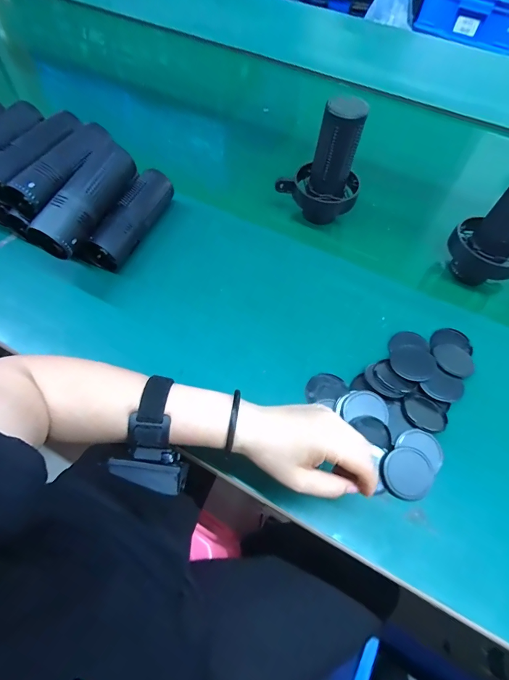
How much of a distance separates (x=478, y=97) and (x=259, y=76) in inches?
46.79

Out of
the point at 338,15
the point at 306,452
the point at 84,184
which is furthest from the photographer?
the point at 338,15

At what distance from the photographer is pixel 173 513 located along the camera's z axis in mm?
502

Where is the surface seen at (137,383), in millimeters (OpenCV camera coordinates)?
(-103, 39, 317)

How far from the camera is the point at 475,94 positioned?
125.6cm

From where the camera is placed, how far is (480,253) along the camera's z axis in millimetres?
502

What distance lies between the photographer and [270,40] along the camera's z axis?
4.851ft

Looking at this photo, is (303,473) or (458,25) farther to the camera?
(458,25)

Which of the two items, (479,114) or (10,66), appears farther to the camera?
(10,66)

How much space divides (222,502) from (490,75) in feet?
5.314

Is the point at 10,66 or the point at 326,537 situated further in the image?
the point at 10,66

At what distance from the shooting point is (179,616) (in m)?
0.350

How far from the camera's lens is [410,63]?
4.543 ft

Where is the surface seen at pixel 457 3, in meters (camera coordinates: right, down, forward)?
(0.816, -1.349, 1.500)

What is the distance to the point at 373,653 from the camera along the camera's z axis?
588 millimetres

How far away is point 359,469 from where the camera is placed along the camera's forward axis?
28.7 cm

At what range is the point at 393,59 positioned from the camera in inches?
54.87

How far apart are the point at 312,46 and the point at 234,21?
0.317 metres

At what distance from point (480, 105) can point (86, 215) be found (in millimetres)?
1346

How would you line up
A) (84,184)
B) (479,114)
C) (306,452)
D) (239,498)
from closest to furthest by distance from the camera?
(306,452)
(84,184)
(239,498)
(479,114)

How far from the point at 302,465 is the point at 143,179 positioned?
1.555ft

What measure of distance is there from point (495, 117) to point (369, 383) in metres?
1.200

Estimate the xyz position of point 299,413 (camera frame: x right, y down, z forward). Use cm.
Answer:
(3.9, 6.5, 31.6)
